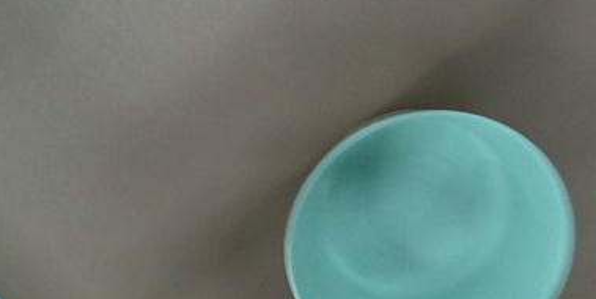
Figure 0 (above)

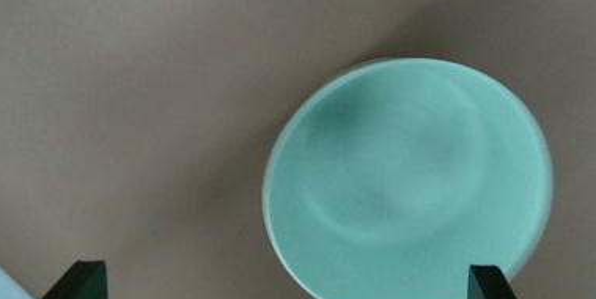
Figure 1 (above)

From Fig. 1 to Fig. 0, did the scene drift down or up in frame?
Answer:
down
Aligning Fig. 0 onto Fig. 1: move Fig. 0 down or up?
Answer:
up
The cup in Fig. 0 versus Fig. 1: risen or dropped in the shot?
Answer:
dropped
